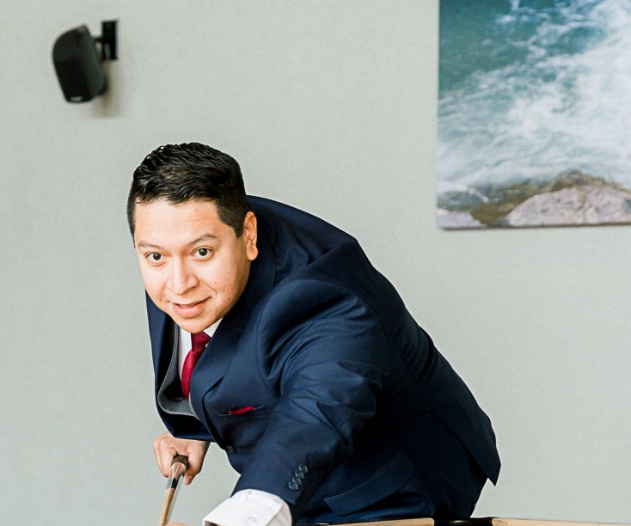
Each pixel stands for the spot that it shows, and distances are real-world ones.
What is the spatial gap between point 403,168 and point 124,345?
3.59 ft

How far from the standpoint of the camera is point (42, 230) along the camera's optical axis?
452cm

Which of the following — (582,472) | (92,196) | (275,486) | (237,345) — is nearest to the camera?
(275,486)

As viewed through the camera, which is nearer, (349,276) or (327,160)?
(349,276)

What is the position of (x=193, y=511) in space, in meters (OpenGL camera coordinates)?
(-0.37, -0.75, -4.20)

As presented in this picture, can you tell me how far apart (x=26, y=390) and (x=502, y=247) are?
1.73 meters

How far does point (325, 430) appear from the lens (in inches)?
81.9

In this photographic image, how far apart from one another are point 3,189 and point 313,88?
119 cm

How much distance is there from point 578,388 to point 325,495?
1.34m

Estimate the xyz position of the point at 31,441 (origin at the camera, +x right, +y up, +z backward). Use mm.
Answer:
(-930, -583, -4527)

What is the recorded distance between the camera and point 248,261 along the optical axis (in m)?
2.38

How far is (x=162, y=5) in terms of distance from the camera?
4356mm

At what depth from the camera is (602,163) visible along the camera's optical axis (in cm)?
353

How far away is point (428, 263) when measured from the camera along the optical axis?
3837 millimetres

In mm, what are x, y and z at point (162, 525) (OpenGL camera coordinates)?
(-242, -414, -2181)

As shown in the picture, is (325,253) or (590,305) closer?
(325,253)

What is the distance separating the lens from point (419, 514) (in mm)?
2468

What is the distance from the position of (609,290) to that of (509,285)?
10.8 inches

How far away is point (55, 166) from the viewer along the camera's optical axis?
4516 mm

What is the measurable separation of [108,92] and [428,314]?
1.32 m

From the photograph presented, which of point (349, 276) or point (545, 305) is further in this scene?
point (545, 305)

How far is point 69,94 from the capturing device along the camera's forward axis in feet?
14.3

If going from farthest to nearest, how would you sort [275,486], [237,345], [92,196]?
[92,196], [237,345], [275,486]
